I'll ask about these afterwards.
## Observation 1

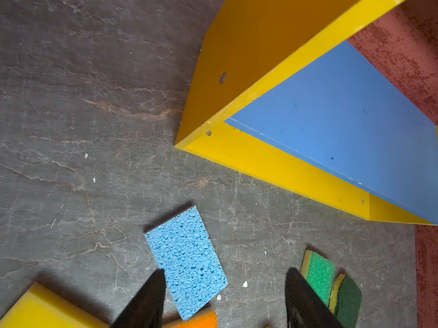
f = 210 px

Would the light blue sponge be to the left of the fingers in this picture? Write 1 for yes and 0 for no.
1
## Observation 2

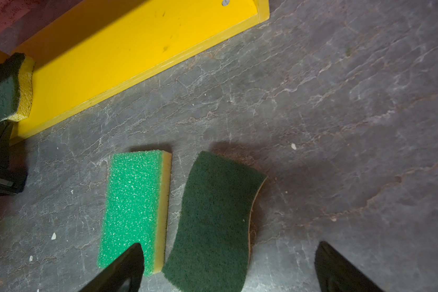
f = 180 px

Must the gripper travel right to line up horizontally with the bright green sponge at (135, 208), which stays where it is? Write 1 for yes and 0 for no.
0
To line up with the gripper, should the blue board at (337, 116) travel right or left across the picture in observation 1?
left
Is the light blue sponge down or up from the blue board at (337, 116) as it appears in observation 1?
down
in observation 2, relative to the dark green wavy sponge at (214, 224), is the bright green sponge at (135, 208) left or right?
left
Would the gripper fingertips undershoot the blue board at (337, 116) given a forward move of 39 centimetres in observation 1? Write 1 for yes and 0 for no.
0
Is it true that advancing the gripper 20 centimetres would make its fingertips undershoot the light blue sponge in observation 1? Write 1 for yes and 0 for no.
0
